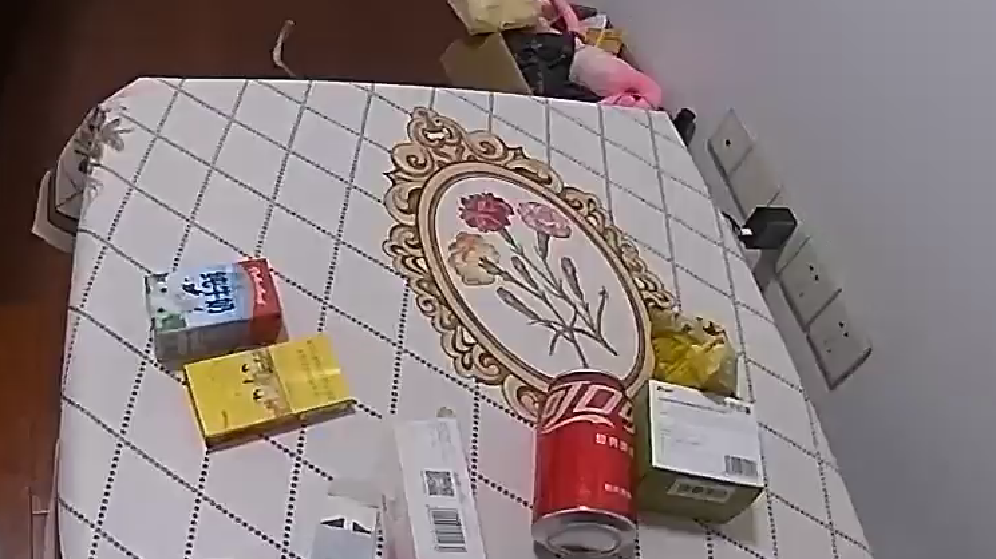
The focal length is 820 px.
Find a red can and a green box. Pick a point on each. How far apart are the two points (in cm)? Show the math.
Red can: pixel (585, 462), depth ≈ 49.6 cm
Green box: pixel (699, 452), depth ≈ 52.8 cm
Gap in the image plane ≈ 7.7 cm
Depth gap = 52.8 − 49.6 = 3.2 cm
Straight-line distance = √(gap in the image plane² + depth gap²) = √(7.7² + 3.2²) = 8.3 cm
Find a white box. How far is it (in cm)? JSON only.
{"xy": [438, 502], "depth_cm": 47.5}
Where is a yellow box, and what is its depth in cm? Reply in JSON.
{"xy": [268, 388], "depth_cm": 50.9}
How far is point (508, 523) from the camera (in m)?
0.525
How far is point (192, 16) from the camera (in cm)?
137.9
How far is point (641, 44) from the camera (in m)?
1.393
